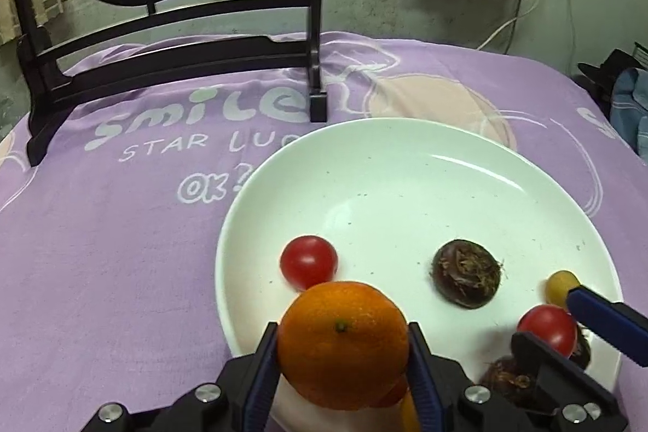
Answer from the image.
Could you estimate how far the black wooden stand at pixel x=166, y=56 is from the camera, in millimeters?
Depth: 290mm.
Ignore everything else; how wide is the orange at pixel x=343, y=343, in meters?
Around 0.042m across.
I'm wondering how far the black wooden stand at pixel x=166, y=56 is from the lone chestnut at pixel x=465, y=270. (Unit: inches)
Roughly 14.1in in a straight line.
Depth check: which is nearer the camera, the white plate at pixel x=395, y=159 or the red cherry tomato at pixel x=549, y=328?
Looks like the red cherry tomato.
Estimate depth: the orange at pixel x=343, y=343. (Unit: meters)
Roughly 0.095m from the viewpoint.
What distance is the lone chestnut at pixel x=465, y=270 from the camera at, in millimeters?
I'd say 177mm.
